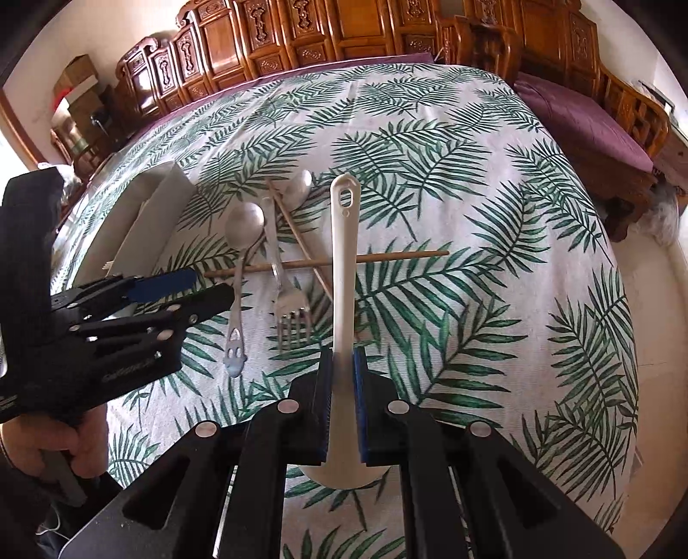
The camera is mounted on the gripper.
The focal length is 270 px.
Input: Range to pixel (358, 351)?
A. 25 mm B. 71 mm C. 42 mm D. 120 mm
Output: D.
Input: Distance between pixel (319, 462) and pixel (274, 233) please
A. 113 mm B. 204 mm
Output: B.
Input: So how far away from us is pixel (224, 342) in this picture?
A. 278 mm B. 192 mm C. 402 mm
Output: B.
